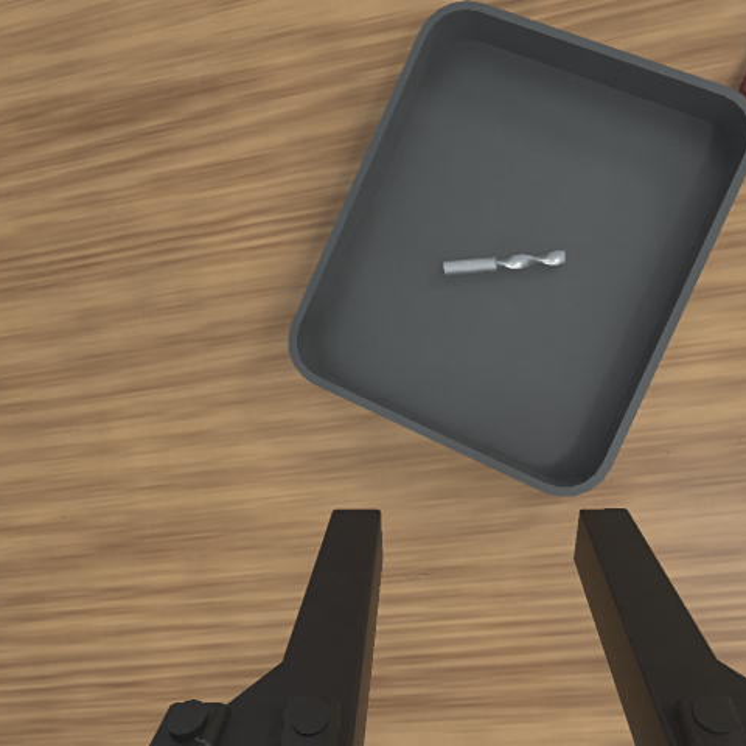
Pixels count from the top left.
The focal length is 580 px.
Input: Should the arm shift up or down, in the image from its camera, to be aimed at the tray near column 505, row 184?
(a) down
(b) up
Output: b
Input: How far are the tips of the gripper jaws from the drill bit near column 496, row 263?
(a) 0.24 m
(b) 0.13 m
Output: a
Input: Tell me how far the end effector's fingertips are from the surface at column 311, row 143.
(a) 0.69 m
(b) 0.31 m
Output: b
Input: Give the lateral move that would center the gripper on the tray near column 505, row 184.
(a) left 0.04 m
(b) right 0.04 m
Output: b
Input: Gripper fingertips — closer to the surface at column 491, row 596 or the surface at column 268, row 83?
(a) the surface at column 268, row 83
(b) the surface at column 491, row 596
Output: b
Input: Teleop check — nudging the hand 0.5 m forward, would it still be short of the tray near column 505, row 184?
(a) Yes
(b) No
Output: b
